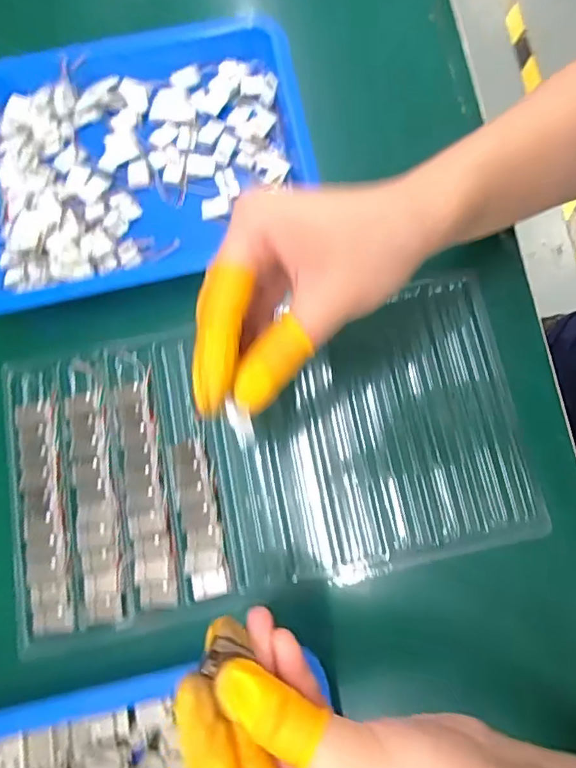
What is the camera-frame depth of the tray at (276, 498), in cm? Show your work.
Edges: (11, 513), (514, 402)
Actual size across the line of sight: about 30.1 cm
Size in pixels = sqrt((514 - 11)^2 + (513 - 402)^2) = 515 px
Focal length: about 500 px
Depth = focal length * actual size / size in pixels = 500 * 30.1 / 515 = 29.2 cm
